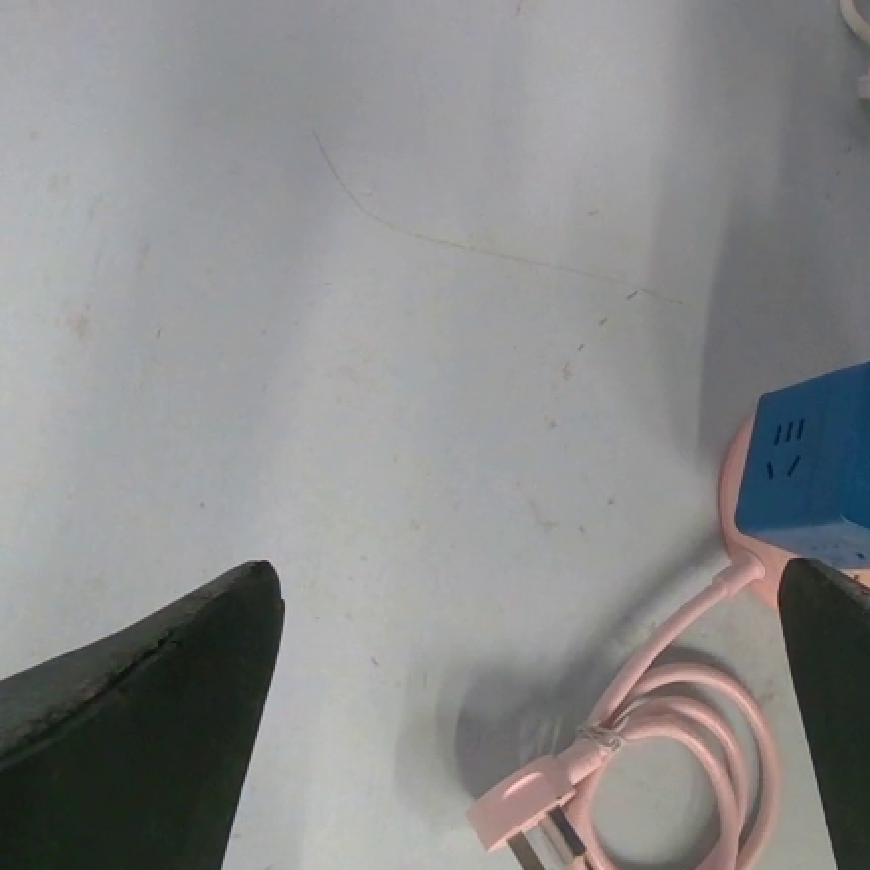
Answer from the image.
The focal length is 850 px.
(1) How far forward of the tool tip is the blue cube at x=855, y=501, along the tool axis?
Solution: about 9.0 centimetres
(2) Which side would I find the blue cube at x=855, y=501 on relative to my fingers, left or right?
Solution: right
